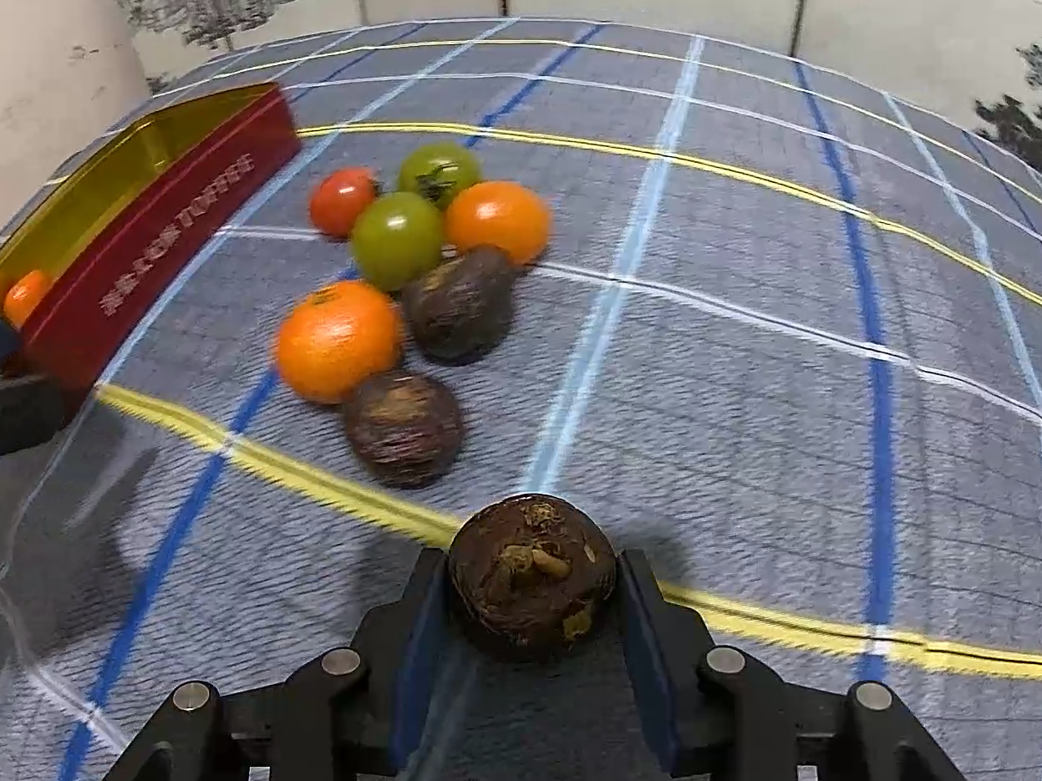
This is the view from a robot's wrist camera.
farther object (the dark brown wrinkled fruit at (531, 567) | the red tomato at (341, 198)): The red tomato.
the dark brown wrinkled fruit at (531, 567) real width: 36 millimetres.
